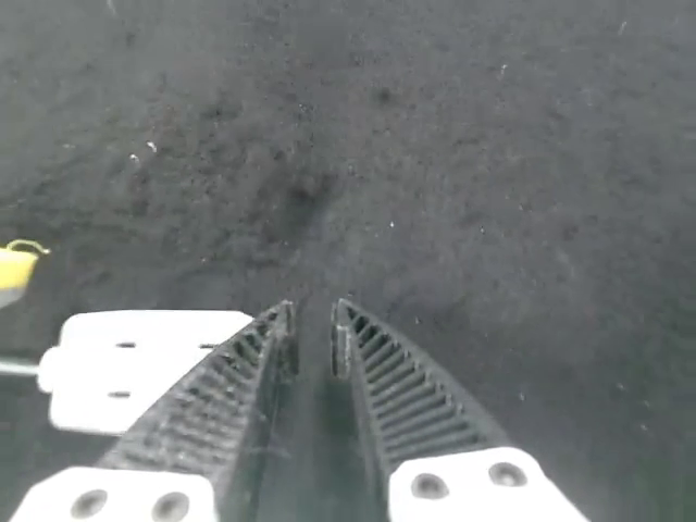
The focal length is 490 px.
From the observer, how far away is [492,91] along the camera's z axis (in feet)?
0.540

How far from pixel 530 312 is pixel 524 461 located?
0.071 meters

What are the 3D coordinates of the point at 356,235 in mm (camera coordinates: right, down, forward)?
(4, -6, 152)

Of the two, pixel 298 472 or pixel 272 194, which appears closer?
pixel 298 472

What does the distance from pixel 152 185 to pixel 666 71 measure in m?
0.173

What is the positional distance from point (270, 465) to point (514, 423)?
0.067 m

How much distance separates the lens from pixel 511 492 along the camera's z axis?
0.074m

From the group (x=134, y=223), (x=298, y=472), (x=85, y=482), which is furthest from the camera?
(x=134, y=223)

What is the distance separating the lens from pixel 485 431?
8.7cm

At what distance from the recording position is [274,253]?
15.2 cm

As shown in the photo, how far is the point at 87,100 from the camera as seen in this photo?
171mm

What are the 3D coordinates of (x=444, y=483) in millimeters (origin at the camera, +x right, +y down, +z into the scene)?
(16, 35, 76)

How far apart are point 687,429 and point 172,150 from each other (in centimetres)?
17.2

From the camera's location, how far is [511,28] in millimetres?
171

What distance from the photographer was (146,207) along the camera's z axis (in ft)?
0.519

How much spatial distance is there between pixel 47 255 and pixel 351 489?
0.380ft

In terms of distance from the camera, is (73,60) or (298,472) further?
(73,60)

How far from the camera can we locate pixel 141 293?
15.0 centimetres

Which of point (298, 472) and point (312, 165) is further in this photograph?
point (312, 165)

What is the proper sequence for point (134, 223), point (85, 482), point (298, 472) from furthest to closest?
point (134, 223), point (298, 472), point (85, 482)

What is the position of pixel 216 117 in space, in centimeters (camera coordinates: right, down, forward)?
(-4.2, -4.6, 16.6)

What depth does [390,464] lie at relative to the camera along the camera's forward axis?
0.267ft

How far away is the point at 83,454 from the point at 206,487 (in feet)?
0.281
